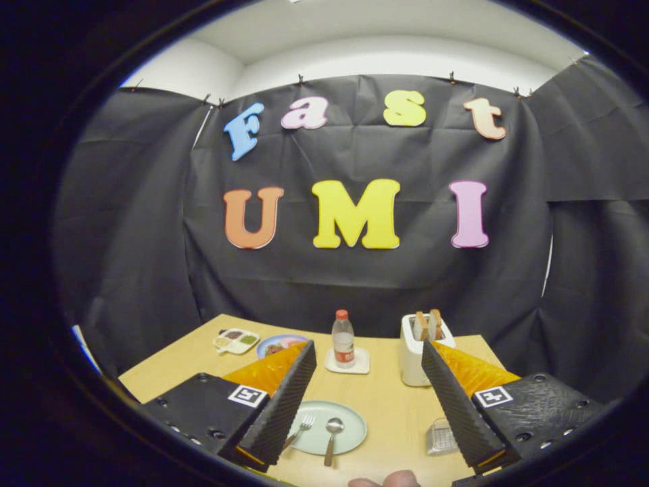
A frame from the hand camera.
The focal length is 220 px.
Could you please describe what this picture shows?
Two gripper fingers reach over a pale wooden table set with dishes, cutlery, a bottle and a toaster, in front of black curtains with colourful letters reading "Fast UMI".
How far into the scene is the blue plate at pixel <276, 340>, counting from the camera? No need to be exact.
Its depth is about 697 mm.
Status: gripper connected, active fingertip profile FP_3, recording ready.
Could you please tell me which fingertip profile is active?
The active fingertip profile is FP_3.
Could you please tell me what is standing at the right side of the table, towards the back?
A white toaster with bread
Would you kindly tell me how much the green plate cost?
The photo can't show its price.
